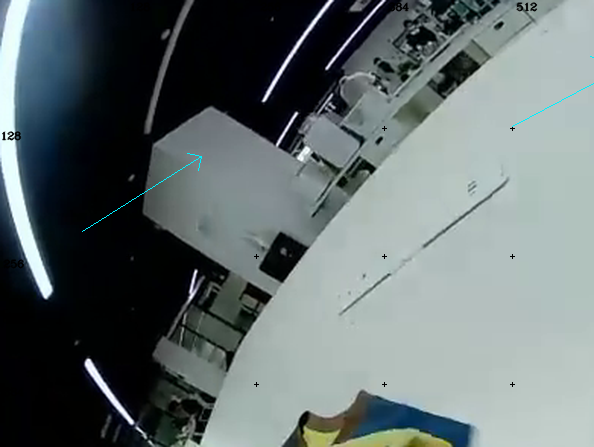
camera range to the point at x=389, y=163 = 84.4 cm
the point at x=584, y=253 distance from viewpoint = 12.1 cm
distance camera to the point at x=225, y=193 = 278.4 cm
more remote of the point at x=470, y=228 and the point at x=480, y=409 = the point at x=470, y=228
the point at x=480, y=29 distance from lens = 149.7 cm
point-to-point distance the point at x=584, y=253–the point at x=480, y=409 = 10.6 cm
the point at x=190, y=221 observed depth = 313.9 cm
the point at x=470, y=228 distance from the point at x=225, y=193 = 266.2 cm
